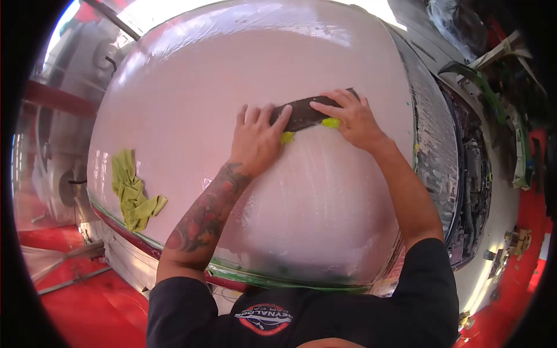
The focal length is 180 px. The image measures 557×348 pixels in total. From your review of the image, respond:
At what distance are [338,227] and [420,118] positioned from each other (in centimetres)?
42.4

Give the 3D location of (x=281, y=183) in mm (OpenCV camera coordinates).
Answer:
(-5, 12, 357)

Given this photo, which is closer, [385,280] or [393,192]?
[393,192]

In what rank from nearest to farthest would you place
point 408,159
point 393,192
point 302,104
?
point 393,192, point 302,104, point 408,159

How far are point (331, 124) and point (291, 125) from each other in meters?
0.081

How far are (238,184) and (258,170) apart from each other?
43 mm

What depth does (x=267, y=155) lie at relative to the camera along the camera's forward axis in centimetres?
30.2

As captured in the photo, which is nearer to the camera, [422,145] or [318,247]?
[318,247]

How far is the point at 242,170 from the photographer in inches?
11.48

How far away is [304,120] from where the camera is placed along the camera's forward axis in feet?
1.131

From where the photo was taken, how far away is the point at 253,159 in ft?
0.965

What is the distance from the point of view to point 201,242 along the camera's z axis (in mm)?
249

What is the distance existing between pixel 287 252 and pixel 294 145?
0.735 ft

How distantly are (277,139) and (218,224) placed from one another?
17.4 cm

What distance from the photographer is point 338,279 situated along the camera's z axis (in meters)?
0.364

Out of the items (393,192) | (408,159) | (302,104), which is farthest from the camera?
(408,159)

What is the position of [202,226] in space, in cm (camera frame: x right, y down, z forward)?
(-12.7, 7.7, 25.3)

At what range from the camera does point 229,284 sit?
37.5cm

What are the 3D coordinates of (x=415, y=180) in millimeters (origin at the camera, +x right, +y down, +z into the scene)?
(246, 6, 268)

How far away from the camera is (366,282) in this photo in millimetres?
376

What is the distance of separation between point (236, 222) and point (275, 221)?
0.083 meters

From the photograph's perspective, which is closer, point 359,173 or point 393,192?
point 393,192

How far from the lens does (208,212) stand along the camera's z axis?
0.263 m
